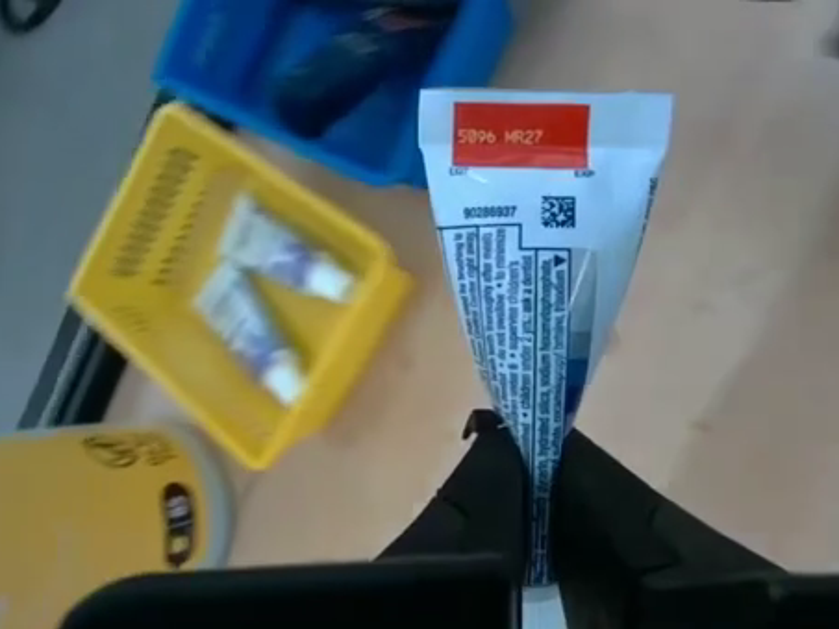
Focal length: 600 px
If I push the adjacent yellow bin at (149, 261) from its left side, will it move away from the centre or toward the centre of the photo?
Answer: Toward the centre.
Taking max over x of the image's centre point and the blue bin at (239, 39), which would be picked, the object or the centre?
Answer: The centre.
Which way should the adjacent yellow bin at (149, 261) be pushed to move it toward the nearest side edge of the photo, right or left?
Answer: Left.
